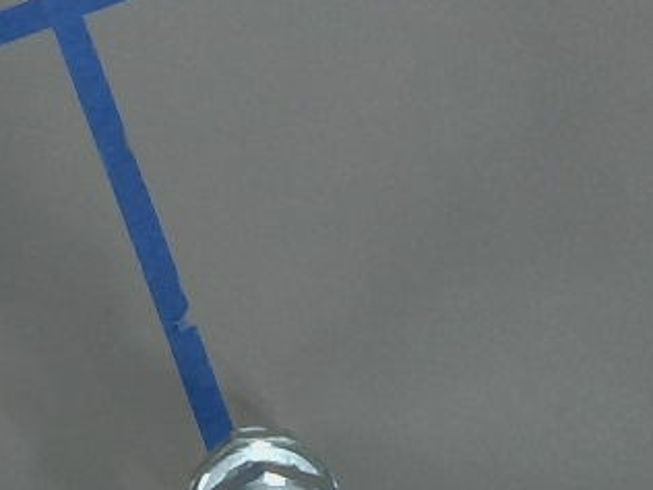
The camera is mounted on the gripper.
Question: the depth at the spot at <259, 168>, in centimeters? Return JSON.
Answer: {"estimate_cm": 29.1}

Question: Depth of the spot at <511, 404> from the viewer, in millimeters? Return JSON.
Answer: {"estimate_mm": 304}

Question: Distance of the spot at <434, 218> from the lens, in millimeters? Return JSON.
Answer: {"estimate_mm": 299}

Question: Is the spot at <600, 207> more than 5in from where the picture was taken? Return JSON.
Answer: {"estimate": true}

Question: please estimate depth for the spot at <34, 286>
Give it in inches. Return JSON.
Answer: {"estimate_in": 11.1}

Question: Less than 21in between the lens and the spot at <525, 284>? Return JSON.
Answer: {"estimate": true}

